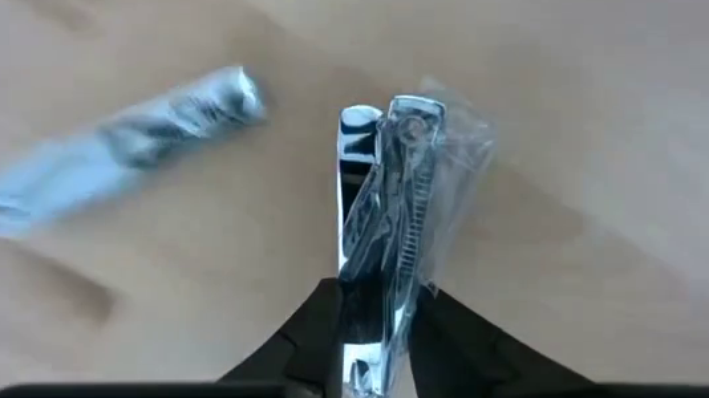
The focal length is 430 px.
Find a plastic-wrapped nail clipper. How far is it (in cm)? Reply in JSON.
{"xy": [414, 153], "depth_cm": 8.7}
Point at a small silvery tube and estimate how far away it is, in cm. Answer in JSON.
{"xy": [81, 167], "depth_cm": 10.5}
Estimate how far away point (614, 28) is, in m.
0.08
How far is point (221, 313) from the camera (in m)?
0.12
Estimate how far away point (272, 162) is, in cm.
9.8
